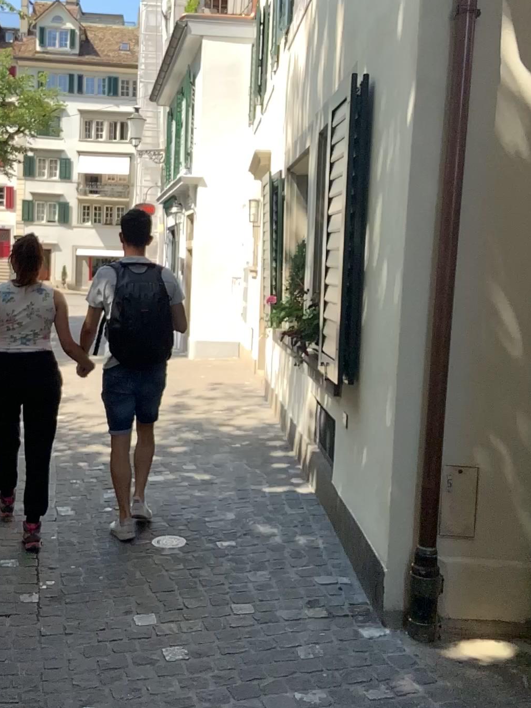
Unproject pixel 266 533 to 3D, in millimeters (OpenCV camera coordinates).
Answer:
(5, 986, 4660)

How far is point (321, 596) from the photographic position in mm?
3824

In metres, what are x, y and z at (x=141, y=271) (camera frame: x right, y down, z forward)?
(-0.65, -0.44, 4.39)

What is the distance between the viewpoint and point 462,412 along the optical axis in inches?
137

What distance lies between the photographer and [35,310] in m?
4.43

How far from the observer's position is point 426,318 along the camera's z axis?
134 inches

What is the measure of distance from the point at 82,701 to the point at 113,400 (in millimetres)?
1915

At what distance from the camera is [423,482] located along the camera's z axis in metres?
3.42

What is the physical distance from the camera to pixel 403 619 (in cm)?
354

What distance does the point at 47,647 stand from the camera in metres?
3.26

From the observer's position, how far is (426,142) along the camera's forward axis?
131 inches

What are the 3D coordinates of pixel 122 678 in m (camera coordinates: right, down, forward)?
(-0.52, 1.17, 3.04)

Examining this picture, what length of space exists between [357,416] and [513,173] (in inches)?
55.0

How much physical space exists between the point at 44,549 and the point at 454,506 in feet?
7.03

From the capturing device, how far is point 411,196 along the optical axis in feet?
11.2
